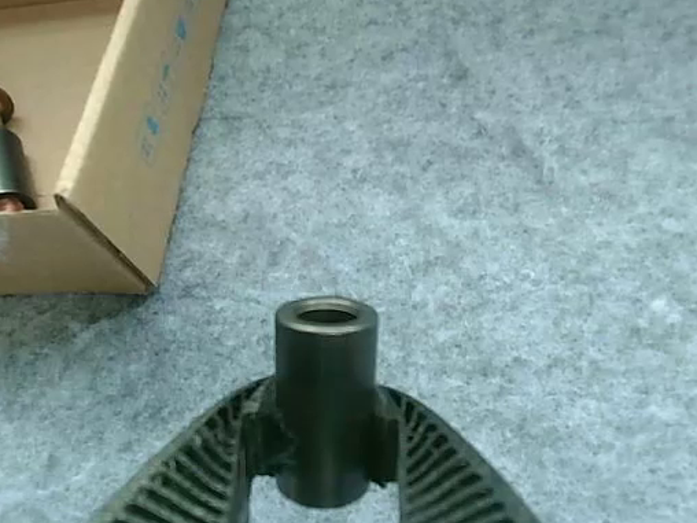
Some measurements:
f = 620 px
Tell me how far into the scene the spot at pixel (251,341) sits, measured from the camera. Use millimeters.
192mm
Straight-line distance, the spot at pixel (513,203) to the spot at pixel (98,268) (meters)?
0.132m
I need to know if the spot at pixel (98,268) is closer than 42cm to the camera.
Yes
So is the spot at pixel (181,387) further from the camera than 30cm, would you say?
No
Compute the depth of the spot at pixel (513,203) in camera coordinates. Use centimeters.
19.6cm
